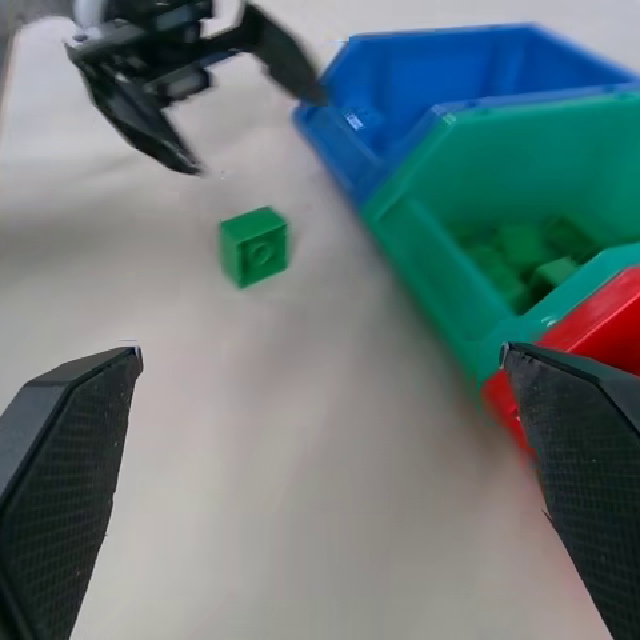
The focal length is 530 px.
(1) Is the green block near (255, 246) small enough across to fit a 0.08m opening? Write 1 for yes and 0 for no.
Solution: 1
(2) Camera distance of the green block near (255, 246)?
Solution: Maybe 27.4cm.
